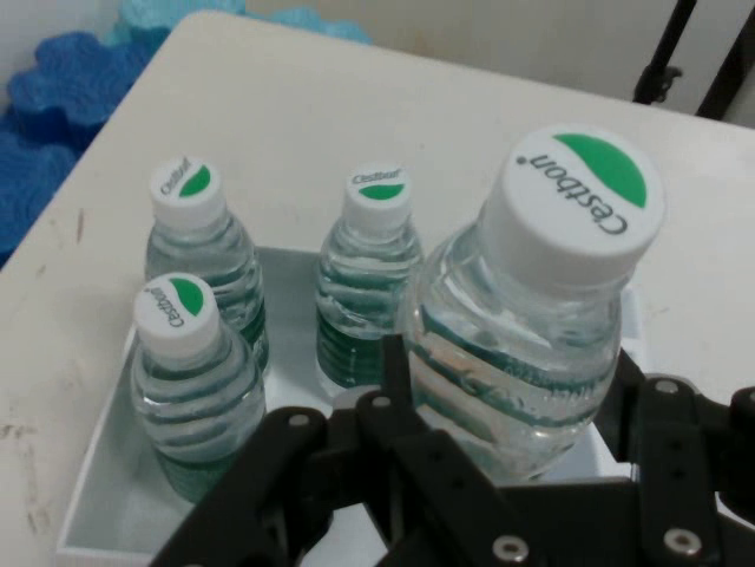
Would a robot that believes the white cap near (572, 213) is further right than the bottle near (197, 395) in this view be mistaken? no
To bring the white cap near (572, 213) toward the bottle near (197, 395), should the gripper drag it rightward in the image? no
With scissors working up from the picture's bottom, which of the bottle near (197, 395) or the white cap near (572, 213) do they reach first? the bottle
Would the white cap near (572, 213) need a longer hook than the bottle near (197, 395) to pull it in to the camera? no
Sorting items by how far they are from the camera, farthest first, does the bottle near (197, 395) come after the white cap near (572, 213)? no
